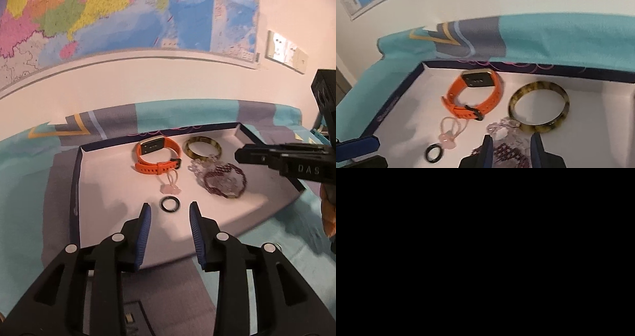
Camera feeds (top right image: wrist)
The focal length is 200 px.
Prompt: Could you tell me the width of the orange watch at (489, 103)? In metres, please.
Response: 0.067

